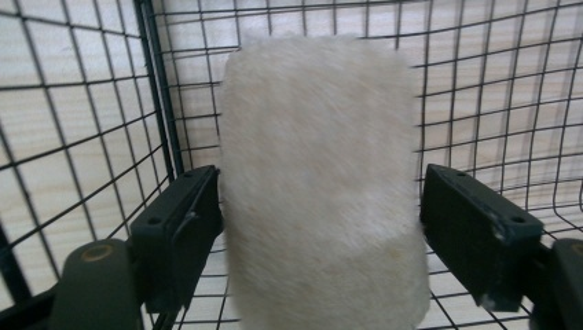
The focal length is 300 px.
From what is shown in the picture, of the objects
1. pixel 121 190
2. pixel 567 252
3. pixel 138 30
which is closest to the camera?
pixel 567 252

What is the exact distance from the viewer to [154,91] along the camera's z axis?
12.0cm

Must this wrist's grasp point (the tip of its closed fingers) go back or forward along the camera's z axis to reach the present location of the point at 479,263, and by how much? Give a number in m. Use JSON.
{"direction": "back", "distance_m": 0.044}

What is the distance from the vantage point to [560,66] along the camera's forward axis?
128 millimetres

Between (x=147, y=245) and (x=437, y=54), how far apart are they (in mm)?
127

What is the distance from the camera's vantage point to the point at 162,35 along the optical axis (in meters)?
0.12

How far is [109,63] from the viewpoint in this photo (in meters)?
0.10

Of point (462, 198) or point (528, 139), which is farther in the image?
point (528, 139)

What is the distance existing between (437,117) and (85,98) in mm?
150

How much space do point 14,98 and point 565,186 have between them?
251 millimetres

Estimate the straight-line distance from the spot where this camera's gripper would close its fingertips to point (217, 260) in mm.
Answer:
71

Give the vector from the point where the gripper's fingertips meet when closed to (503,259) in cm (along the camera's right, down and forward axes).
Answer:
(3.6, 1.3, -5.0)

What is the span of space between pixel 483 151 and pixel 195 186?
129mm

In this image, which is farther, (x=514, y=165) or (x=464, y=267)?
(x=514, y=165)

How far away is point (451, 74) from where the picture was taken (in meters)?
0.13

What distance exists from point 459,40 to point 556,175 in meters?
0.08

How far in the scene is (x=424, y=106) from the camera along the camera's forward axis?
0.13 meters

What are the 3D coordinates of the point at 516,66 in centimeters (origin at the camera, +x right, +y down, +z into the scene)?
(9.6, -4.2, 12.7)

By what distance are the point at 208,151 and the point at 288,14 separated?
0.214 feet

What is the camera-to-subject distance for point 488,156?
0.14 metres

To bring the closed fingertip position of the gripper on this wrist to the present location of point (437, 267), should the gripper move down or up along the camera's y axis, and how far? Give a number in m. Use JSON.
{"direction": "down", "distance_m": 0.046}

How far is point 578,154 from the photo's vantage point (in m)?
0.14

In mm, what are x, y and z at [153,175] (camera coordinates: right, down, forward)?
(-62, 5, 134)

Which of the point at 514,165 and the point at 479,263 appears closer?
the point at 479,263

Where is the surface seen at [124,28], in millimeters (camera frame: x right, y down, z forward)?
(-59, -49, 105)

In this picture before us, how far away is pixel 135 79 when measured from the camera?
11.0 centimetres

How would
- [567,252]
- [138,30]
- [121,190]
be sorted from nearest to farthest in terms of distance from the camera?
1. [567,252]
2. [138,30]
3. [121,190]
